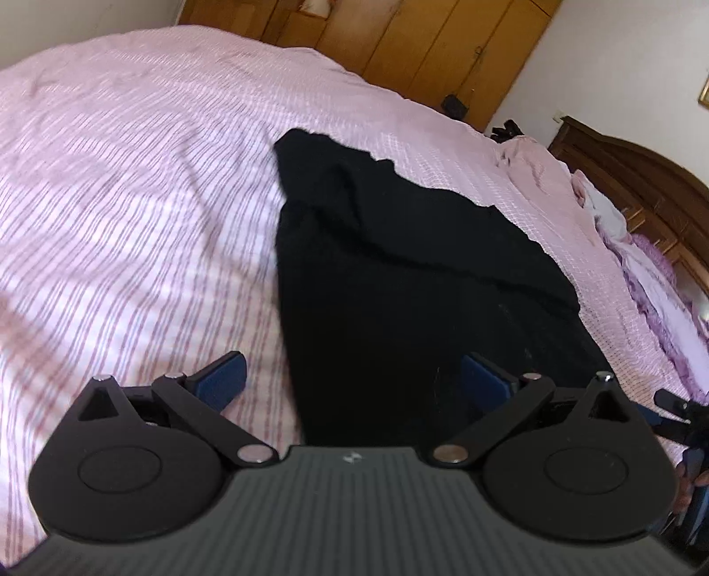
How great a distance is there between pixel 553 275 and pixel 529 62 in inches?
116.95

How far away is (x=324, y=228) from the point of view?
27.4 cm

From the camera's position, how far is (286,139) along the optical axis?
357 mm

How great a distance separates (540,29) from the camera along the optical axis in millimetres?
2009

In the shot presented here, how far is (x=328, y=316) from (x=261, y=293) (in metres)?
0.043

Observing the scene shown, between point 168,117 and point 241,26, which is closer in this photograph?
point 168,117

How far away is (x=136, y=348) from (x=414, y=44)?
290.7 cm

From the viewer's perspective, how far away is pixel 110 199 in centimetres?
16.9

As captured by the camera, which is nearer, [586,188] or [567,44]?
[586,188]

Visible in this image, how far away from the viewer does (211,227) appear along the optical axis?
0.205 m

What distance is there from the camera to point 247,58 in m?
0.711

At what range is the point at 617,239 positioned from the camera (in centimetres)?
107.9

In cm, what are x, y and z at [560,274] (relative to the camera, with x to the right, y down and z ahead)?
(33.0, -0.6, 45.4)

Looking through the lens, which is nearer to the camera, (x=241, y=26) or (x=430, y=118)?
(x=430, y=118)

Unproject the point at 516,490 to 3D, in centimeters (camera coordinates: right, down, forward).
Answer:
(3.2, 4.1, 4.9)

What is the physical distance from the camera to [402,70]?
234.5 cm

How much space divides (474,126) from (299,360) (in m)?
3.161

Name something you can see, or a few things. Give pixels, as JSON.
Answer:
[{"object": "dark wooden headboard", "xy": [642, 168]}]
